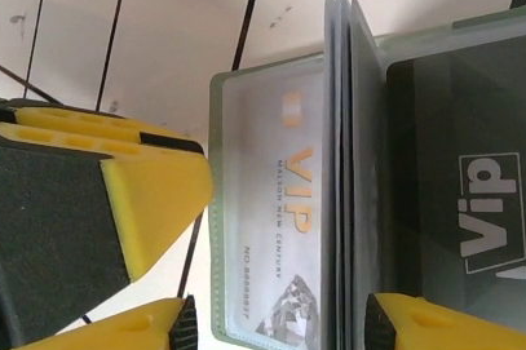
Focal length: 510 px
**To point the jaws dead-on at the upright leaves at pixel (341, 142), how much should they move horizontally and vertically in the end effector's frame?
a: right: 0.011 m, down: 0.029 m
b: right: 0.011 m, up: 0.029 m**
b

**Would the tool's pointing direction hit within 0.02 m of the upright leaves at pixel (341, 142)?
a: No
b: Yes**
a

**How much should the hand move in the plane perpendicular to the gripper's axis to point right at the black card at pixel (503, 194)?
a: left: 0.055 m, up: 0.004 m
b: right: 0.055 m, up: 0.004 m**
b

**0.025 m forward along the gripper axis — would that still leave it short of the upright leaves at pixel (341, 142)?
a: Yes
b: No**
b

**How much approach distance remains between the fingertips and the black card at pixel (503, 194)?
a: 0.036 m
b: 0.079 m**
a

